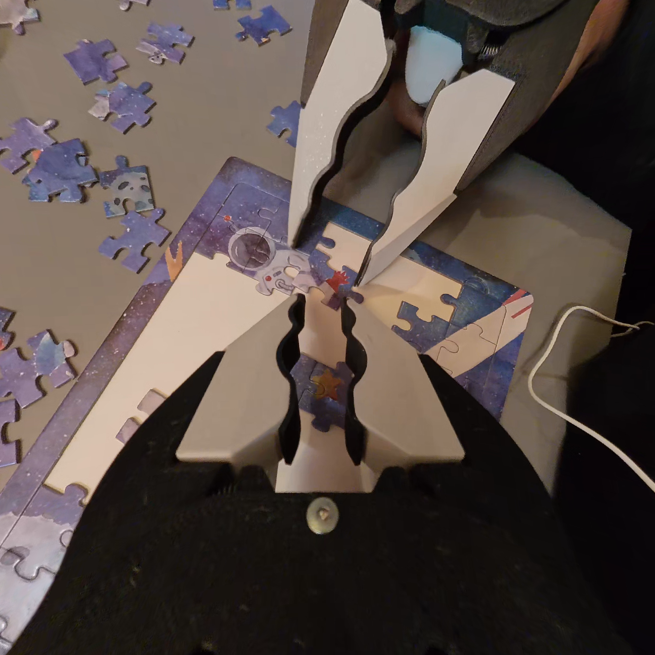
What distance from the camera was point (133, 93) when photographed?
0.596ft

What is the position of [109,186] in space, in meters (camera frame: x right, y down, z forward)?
(-0.132, -0.086, 0.167)

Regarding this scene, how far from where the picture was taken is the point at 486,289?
17.5 centimetres

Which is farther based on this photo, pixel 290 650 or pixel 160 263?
pixel 160 263

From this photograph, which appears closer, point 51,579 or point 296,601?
point 296,601

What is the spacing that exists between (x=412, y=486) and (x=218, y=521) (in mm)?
42

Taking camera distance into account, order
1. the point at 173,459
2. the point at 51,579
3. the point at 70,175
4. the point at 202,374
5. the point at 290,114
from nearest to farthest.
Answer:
the point at 173,459 → the point at 202,374 → the point at 51,579 → the point at 70,175 → the point at 290,114

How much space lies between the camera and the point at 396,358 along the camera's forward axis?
0.093 meters

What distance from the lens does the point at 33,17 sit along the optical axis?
18.6 centimetres

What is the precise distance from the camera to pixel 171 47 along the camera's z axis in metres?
0.193

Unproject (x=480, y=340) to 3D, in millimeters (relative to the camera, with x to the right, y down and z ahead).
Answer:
(93, 7, 168)

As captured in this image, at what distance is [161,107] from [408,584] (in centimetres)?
26.4

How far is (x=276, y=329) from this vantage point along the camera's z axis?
10.7cm

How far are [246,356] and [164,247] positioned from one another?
0.374 ft

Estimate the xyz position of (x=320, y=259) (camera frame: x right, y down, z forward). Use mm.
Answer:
(-4, -42, 170)

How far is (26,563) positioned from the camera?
0.125m

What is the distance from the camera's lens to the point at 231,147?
0.594 ft

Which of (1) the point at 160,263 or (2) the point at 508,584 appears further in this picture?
(1) the point at 160,263

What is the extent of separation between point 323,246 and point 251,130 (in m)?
0.097

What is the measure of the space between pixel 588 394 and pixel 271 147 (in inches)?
9.75

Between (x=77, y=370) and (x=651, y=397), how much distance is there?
0.933 ft

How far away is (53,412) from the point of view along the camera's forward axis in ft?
0.458

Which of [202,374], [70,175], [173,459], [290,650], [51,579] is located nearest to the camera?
[290,650]
